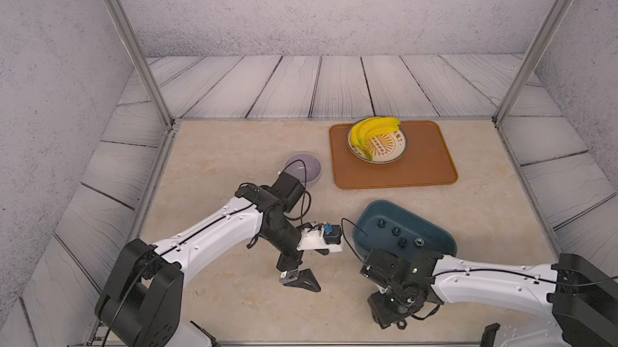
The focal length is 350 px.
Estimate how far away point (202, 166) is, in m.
1.111
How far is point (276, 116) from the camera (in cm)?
127.1
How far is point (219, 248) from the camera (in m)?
0.524
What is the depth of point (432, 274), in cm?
58.3
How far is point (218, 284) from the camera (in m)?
0.873
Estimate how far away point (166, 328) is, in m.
0.453
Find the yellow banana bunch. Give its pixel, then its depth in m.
(362, 130), 1.116 m
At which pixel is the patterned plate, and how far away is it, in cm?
(379, 141), 115.9 cm
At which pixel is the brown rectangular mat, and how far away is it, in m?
(427, 158), 1.100 m
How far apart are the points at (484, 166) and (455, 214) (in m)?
0.215
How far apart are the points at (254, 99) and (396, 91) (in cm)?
48.5
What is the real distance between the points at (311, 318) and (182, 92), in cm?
81.9
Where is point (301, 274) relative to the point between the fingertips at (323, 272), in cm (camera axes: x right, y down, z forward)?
-4.5, -2.5, -8.0
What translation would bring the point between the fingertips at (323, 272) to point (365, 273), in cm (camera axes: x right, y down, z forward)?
8.0, -2.7, -8.1
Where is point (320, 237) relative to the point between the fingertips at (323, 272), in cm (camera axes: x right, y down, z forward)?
-0.7, -9.7, -8.4
